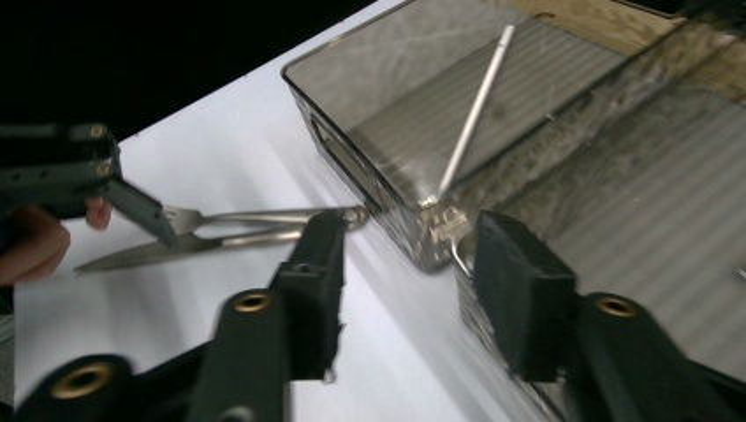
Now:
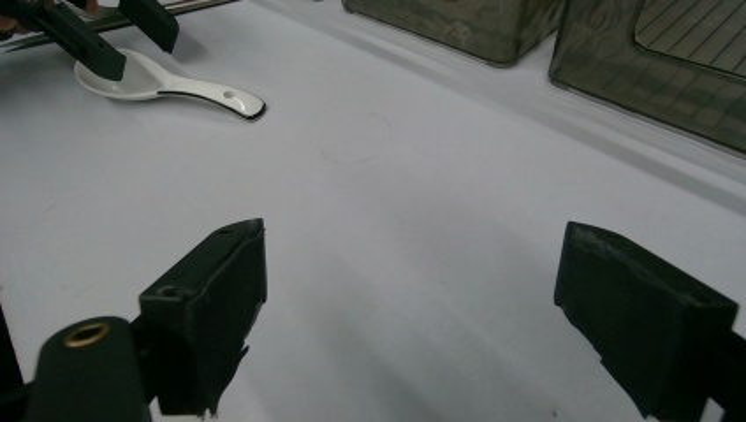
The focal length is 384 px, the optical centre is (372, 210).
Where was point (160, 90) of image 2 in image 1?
out of view
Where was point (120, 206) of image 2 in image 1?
out of view
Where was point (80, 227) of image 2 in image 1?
out of view
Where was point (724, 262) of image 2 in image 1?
out of view
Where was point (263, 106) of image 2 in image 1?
out of view
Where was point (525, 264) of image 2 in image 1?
out of view
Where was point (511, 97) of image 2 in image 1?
out of view
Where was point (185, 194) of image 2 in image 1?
out of view
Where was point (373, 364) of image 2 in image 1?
out of view
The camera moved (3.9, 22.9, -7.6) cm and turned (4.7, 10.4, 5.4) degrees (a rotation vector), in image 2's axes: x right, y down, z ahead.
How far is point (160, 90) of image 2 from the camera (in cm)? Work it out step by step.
Same point in image 1: out of view, so can't triangulate
Estimated depth ≈ 23.7 cm
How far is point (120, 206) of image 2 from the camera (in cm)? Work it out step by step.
Same point in image 1: out of view, so can't triangulate
Estimated depth ≈ 19.2 cm
